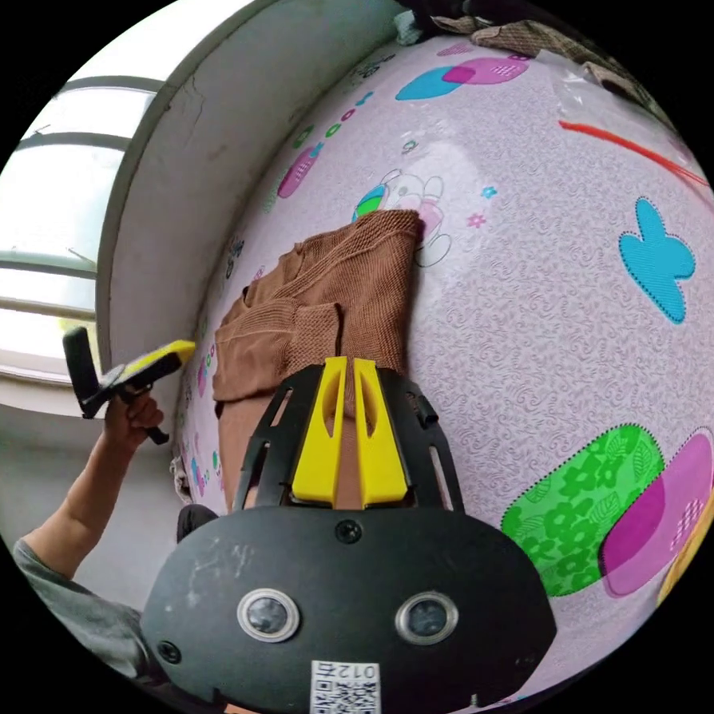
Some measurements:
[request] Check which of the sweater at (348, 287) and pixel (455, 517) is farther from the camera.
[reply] My answer is the sweater at (348, 287).
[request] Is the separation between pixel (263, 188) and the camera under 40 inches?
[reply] Yes
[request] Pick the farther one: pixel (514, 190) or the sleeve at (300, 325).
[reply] The sleeve at (300, 325) is further.
